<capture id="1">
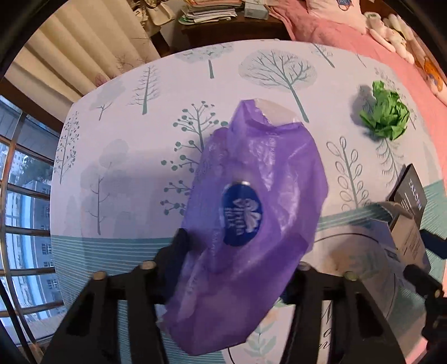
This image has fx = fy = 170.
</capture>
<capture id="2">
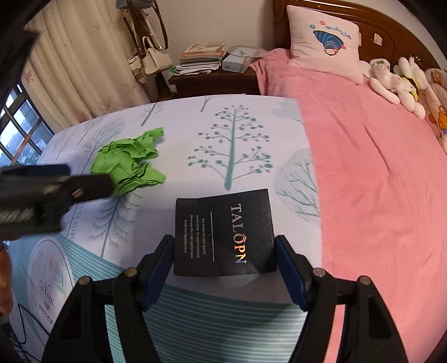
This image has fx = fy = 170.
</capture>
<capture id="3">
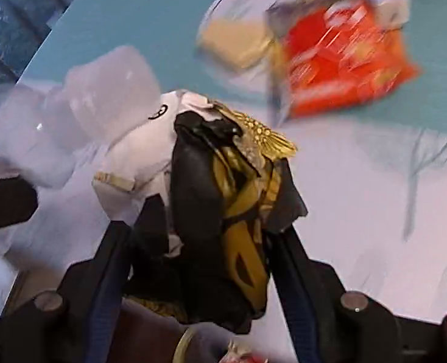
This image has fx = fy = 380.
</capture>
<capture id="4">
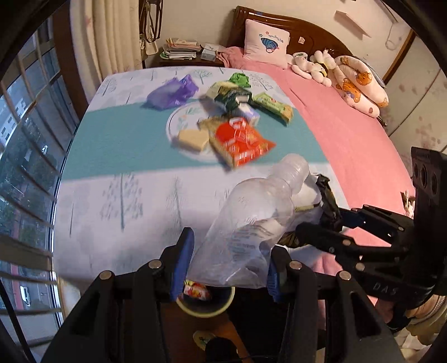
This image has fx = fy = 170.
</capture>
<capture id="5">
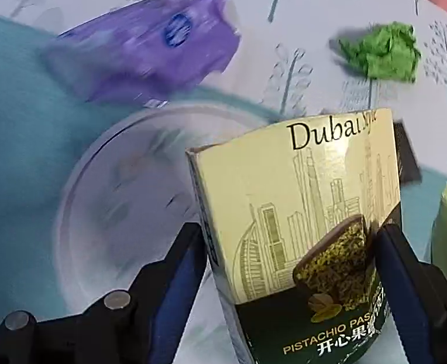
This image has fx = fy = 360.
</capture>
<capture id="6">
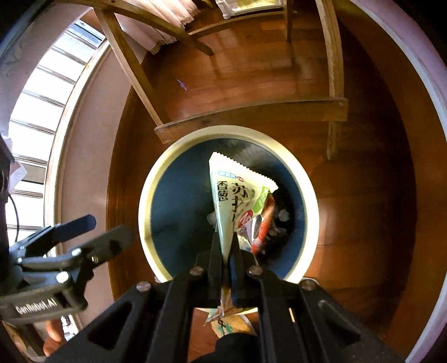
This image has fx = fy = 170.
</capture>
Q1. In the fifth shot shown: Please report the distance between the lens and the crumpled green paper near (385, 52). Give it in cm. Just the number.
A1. 28.3

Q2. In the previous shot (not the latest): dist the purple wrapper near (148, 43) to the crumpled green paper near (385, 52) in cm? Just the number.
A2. 20.7

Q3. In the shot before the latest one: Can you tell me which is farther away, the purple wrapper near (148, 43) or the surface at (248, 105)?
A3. surface at (248, 105)

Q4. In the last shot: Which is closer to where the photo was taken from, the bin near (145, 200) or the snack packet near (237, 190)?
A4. snack packet

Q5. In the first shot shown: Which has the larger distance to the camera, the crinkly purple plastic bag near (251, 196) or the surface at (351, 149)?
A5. surface at (351, 149)

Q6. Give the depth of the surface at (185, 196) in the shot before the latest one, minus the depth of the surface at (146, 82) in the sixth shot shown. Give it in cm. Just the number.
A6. -3.9

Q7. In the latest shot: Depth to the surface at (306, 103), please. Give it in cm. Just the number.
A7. 25.7

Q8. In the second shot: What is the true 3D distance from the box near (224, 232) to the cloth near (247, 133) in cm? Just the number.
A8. 12.0

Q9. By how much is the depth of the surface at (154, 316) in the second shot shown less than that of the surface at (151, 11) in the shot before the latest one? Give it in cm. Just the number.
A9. 11.5

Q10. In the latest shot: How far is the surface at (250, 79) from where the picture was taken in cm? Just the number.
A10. 49.9

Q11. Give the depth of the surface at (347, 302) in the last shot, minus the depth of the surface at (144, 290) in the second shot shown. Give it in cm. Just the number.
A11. 23.3

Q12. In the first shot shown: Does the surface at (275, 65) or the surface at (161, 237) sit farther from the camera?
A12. surface at (275, 65)

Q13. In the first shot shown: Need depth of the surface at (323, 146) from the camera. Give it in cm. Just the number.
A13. 13.7

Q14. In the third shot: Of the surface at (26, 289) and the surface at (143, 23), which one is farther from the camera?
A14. surface at (26, 289)

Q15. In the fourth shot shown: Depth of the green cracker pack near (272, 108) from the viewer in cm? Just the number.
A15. 42.8

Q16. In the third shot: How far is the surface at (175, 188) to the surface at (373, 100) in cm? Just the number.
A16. 24.3

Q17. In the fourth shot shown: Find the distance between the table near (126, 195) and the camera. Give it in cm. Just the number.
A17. 27.5

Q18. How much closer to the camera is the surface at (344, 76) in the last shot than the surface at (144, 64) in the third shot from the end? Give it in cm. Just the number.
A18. 64.6

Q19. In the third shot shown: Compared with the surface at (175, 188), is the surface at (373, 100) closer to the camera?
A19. no

